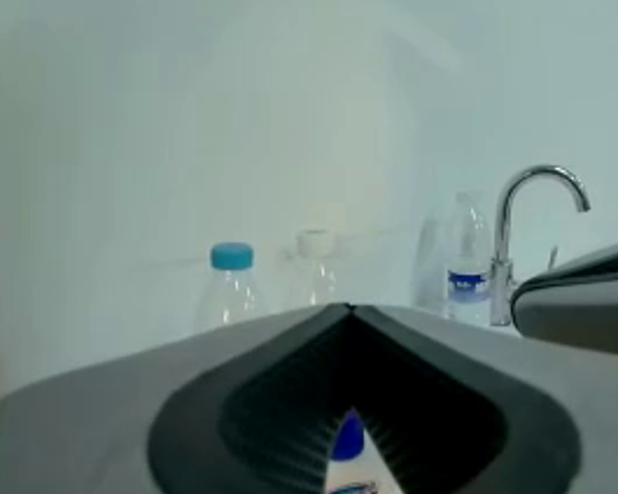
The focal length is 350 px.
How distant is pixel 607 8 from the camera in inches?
27.06

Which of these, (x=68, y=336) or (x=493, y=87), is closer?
(x=68, y=336)

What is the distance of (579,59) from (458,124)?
516mm

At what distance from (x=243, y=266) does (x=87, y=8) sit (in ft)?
1.144

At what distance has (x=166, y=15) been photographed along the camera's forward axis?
345 millimetres

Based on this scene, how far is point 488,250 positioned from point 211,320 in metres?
0.444

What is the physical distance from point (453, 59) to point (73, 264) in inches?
24.80

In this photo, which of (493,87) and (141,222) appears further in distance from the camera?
(493,87)

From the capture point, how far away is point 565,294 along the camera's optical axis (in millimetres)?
109

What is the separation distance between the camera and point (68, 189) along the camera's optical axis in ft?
1.183

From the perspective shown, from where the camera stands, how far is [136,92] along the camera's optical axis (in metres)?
0.359

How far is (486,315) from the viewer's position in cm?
51.9

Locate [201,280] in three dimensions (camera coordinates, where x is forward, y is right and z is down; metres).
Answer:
(0.439, -0.129, 0.044)

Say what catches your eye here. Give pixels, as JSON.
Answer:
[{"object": "dispenser", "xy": [353, 476]}]

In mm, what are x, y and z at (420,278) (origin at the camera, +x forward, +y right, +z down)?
(565, 177, 56)

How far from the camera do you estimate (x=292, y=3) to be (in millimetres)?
391

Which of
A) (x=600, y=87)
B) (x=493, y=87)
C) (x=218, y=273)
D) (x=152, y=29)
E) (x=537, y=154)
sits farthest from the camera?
(x=600, y=87)

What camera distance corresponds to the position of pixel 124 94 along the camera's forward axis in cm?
35.5
